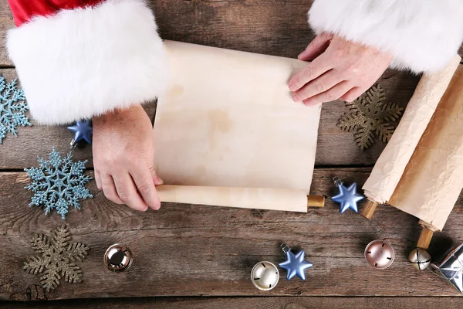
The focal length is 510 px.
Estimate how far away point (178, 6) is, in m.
0.823
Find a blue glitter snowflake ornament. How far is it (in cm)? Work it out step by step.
Position in the image: (59, 183)
Edges: (32, 196), (89, 176)
Span in the image = sqrt((89 - 32)**2 + (196 - 176)**2) = 60 px
Actual span ~ 9.3 cm
Distance = focal length * actual span / span in the image = 510 * 9.3 / 60 = 79.0 cm
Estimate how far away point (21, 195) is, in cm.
80.0
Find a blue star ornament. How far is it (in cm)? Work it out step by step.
Position in the image: (295, 265)
Edges: (284, 269), (309, 262)
Span in the image = sqrt((309 - 284)**2 + (269 - 262)**2) = 26 px
Actual span ~ 4.0 cm
Distance = focal length * actual span / span in the image = 510 * 4.0 / 26 = 78.5 cm
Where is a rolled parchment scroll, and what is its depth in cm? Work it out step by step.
Position in the image: (241, 197)
Edges: (157, 192), (322, 202)
Span in the image = sqrt((322 - 157)**2 + (202 - 192)**2) = 165 px
Actual span ~ 24.1 cm
Distance = focal length * actual span / span in the image = 510 * 24.1 / 165 = 74.5 cm
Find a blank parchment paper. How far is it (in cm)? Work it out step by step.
Position in the image: (234, 121)
Edges: (167, 92), (314, 158)
Span in the image = sqrt((314 - 167)**2 + (158 - 92)**2) = 161 px
Actual span ~ 24.7 cm
Distance = focal length * actual span / span in the image = 510 * 24.7 / 161 = 78.2 cm
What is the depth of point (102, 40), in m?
0.658
